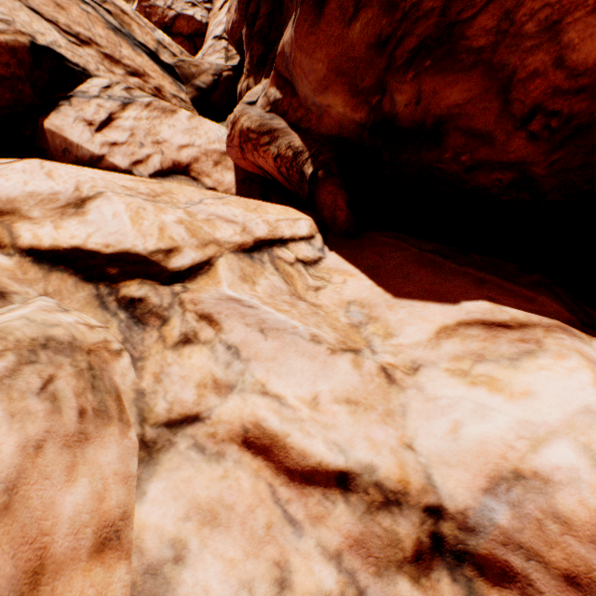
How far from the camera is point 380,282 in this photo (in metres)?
6.27

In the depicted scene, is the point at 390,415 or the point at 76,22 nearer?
the point at 390,415

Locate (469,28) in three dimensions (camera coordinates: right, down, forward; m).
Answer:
(2.75, -4.31, 4.77)

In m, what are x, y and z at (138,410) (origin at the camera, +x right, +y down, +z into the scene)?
(-2.53, 1.78, 4.72)

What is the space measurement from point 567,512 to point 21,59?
740 inches

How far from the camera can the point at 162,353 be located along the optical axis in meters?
5.38

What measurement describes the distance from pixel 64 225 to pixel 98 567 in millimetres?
6455

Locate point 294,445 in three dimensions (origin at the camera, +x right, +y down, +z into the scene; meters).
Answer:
(-0.05, 2.07, 4.18)

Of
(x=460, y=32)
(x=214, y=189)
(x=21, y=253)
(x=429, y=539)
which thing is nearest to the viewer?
(x=429, y=539)

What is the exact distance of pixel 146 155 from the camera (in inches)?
453

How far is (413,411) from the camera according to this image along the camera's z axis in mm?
4164

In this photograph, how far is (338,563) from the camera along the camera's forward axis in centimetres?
337

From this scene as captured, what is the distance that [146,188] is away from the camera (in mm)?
8445

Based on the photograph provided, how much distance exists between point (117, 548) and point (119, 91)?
15.8 metres

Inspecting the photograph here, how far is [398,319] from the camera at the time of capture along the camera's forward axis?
5367mm

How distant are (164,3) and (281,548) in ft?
132

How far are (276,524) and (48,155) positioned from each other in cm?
1498

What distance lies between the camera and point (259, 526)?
365 cm

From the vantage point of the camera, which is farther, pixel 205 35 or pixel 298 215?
pixel 205 35

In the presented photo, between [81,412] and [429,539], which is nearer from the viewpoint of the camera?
[429,539]

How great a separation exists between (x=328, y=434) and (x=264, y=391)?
3.86ft

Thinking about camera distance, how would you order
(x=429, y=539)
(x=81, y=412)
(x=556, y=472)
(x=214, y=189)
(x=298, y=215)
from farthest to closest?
1. (x=214, y=189)
2. (x=298, y=215)
3. (x=81, y=412)
4. (x=429, y=539)
5. (x=556, y=472)

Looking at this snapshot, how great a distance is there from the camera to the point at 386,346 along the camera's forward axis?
199 inches
